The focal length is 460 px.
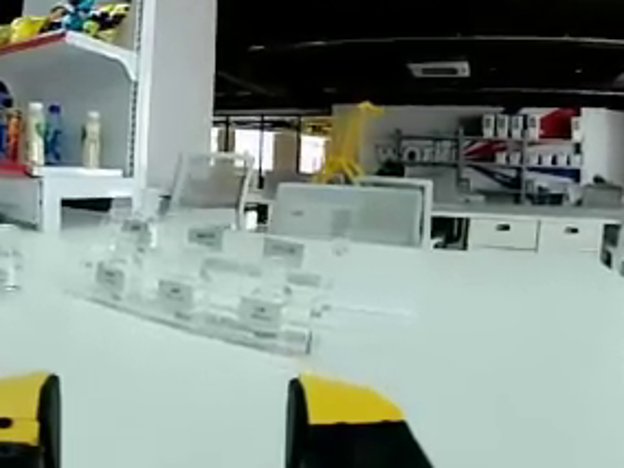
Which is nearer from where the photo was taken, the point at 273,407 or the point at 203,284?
the point at 273,407

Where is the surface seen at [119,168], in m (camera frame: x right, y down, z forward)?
(-0.581, -0.196, 1.311)

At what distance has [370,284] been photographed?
82.6 cm

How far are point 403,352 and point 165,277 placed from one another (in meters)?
0.297

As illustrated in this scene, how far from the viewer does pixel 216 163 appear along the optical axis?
2.302 metres

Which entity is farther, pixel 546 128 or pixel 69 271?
pixel 546 128

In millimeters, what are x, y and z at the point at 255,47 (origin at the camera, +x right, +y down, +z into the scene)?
(-604, -2216, 5184)

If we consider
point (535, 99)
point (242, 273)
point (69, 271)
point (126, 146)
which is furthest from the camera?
point (535, 99)

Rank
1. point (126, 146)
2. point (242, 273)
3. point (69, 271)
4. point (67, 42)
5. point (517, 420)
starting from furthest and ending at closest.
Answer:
point (126, 146)
point (67, 42)
point (69, 271)
point (242, 273)
point (517, 420)

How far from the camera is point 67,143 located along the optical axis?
4.464ft

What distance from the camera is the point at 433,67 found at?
17.947ft

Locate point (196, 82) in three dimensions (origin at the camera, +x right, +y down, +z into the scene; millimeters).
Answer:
(-933, -1260, 3610)

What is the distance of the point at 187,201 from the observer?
2.252m

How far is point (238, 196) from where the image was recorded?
2449 mm

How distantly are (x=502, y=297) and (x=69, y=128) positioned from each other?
4.459ft

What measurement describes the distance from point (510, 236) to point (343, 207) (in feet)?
4.581

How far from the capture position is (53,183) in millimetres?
1038

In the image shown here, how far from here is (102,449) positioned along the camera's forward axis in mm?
268

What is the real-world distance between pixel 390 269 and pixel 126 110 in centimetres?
90.8

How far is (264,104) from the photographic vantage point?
5.489 meters

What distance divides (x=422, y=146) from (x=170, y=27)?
375.4 cm

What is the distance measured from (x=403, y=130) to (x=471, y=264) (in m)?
5.162
